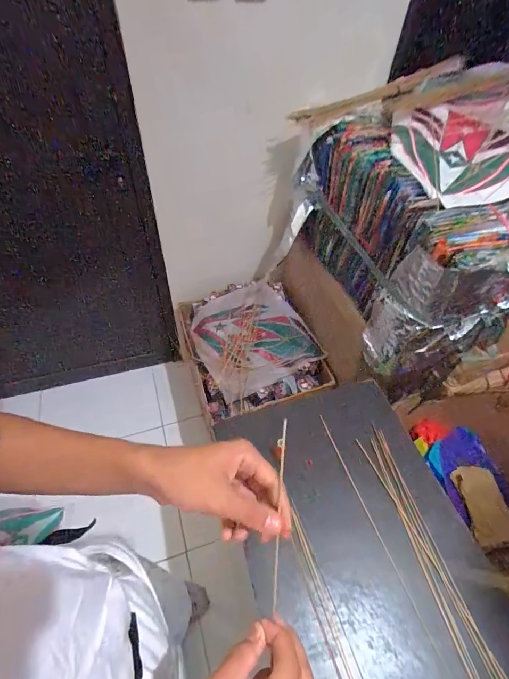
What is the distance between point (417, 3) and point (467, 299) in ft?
2.50

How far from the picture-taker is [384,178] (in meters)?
0.79

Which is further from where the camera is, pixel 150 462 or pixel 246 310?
pixel 246 310

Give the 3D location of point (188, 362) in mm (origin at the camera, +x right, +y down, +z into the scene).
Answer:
(-229, 79, 1221)

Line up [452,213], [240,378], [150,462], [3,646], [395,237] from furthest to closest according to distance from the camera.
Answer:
1. [240,378]
2. [395,237]
3. [452,213]
4. [150,462]
5. [3,646]

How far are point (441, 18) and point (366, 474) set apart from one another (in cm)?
118.9

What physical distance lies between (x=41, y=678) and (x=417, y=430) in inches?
53.85

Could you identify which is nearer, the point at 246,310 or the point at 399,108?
the point at 399,108

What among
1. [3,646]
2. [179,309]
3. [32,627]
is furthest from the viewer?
[179,309]

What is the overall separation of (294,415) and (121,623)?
0.58m

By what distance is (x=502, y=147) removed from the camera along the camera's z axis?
2.583 ft

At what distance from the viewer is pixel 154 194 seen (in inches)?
32.76

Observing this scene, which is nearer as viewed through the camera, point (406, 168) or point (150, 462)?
point (150, 462)

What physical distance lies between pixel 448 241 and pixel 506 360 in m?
0.78

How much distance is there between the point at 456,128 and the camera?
0.84m

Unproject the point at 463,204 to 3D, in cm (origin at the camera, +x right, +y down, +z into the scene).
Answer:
(42.9, -27.6, 72.2)

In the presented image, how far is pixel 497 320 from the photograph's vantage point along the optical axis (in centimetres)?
84.0

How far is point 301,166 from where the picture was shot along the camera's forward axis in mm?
1032

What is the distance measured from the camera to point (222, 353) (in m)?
1.22

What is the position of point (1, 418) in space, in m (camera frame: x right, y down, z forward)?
(-0.254, 0.079, 0.353)

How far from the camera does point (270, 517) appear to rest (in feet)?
1.05

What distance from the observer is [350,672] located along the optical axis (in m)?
0.51

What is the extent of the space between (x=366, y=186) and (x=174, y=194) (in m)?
0.47
